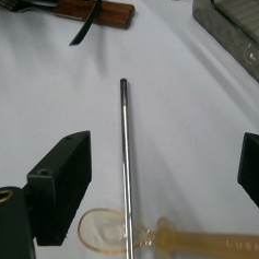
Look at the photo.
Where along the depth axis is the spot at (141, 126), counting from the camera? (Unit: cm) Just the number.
19.9
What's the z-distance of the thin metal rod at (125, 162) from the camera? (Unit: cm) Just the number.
18.4
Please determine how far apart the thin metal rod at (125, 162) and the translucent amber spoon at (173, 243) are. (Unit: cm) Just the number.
6.6
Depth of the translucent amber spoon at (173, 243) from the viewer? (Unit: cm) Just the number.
14.6
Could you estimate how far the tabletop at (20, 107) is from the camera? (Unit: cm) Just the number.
23.1
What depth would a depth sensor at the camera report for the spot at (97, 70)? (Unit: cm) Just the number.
23.9
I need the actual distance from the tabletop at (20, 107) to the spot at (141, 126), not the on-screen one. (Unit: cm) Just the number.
11.9
